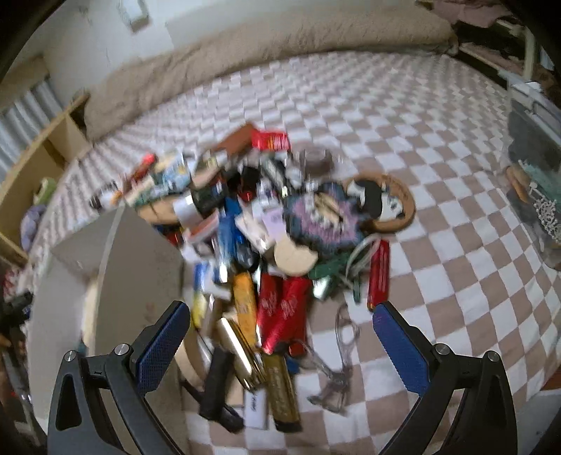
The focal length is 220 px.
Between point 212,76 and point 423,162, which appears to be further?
point 212,76

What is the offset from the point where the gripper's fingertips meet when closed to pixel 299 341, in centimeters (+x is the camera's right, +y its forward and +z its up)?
(1.6, 5.4, -5.4)

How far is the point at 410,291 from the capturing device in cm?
18.4

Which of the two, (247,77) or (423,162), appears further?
(247,77)

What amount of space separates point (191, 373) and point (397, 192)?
304 millimetres

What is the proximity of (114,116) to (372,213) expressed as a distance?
1090mm

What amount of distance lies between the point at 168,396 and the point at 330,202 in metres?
0.268

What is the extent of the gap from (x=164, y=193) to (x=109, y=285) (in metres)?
0.195

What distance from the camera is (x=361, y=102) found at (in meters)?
0.368

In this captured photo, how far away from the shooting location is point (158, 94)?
63.6 cm

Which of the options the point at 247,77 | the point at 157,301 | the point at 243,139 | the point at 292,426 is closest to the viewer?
the point at 292,426

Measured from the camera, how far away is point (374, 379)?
15.2 centimetres

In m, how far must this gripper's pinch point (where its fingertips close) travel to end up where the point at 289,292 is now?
0.070

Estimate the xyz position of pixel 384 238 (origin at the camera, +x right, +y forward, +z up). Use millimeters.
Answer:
(111, 218, 4)

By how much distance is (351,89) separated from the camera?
1.341 ft

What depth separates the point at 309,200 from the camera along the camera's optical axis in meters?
0.211

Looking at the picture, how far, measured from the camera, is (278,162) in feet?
0.932

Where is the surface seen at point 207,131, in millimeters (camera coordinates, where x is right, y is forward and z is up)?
(-164, 417, 247)

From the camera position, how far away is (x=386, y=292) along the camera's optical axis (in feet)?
0.607

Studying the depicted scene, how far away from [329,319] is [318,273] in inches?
1.80

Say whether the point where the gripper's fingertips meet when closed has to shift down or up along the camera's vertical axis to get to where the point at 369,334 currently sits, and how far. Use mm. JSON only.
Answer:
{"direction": "down", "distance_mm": 49}

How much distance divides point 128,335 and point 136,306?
0.030 meters

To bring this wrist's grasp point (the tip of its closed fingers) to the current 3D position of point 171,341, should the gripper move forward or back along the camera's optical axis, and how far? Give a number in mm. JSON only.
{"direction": "back", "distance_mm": 45}

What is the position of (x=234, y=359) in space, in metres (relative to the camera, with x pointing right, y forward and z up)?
(-0.043, 0.174, -0.108)

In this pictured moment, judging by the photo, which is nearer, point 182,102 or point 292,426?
point 292,426

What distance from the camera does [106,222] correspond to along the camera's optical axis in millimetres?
210

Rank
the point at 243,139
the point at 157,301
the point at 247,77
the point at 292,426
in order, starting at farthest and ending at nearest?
the point at 247,77 → the point at 243,139 → the point at 157,301 → the point at 292,426
